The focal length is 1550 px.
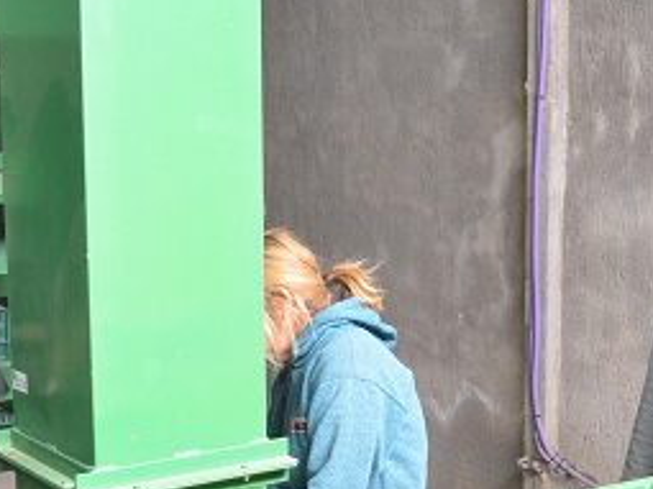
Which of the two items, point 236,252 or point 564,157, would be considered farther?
point 564,157

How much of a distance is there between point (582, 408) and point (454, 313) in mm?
683

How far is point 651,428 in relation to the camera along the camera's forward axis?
300cm

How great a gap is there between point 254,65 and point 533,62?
2365 mm

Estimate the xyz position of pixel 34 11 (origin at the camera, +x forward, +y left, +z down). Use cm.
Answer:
(238, 44, -35)

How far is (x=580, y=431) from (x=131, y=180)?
8.54ft

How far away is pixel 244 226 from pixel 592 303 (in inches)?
90.3

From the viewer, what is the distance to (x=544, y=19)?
4585 millimetres

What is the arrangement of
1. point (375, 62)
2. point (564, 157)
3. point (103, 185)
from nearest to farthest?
point (103, 185) < point (564, 157) < point (375, 62)

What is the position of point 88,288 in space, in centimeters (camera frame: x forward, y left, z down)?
(229, 35, 6)

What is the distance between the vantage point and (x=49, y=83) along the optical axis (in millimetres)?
2334

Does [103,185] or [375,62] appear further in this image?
[375,62]

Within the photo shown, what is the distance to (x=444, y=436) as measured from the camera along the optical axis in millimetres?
5208

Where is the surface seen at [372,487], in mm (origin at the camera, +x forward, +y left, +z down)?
(2793, -84, 441)

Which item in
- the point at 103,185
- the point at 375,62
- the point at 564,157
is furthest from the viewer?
the point at 375,62

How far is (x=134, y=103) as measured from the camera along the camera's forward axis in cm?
229

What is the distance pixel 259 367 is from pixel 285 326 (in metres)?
0.34

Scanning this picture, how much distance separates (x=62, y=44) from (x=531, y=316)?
2672mm

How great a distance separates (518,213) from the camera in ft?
15.7

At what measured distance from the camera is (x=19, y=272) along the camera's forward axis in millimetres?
2507

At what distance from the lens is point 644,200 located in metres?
4.29

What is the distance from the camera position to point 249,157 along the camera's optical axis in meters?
2.41
